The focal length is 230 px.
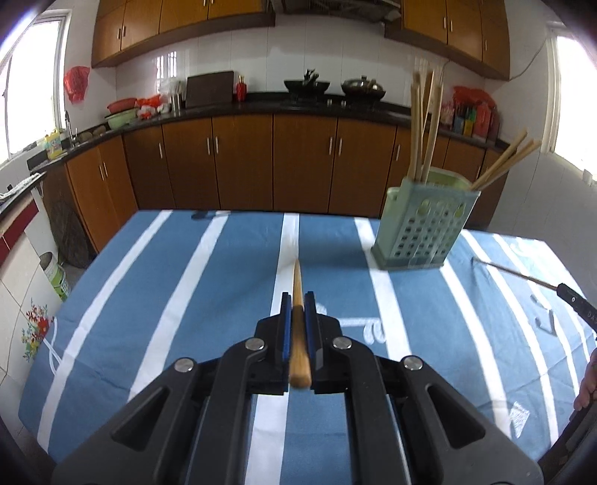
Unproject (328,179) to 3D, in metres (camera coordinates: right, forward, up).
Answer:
(0.198, 1.419, 0.412)

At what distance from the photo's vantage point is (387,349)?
218mm

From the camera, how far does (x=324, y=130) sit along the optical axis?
1.225m

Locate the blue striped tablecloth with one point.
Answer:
[186, 283]

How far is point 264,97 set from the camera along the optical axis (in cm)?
153.6

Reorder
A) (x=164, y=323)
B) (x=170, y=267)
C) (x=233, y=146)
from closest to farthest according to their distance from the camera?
(x=164, y=323) < (x=170, y=267) < (x=233, y=146)

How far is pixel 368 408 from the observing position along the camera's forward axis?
0.043m

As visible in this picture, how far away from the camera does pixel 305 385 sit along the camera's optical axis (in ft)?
0.198

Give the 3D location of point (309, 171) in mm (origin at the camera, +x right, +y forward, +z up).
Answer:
(70, 1391, 454)

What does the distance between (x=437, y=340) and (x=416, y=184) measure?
0.611 ft

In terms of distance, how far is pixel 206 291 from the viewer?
272mm

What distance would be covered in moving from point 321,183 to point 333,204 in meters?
0.177

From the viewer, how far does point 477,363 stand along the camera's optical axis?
0.187m

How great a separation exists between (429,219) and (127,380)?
1.335 ft

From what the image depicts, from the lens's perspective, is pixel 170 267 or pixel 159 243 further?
pixel 159 243

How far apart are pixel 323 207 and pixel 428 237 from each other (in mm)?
1287

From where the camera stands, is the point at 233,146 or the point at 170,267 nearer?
the point at 170,267

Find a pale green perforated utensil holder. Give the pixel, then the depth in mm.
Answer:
[425,227], 273 mm

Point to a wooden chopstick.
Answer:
(297, 283)

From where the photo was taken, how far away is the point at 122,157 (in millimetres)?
1242
